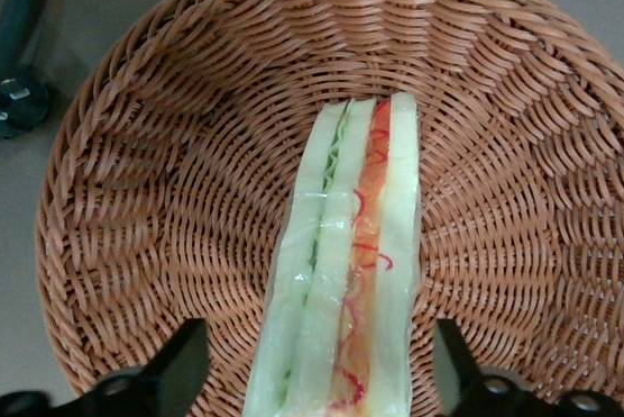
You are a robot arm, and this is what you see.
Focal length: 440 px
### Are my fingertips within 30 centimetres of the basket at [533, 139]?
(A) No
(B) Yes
(B)

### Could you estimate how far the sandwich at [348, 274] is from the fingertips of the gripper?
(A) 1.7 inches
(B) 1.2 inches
(B)

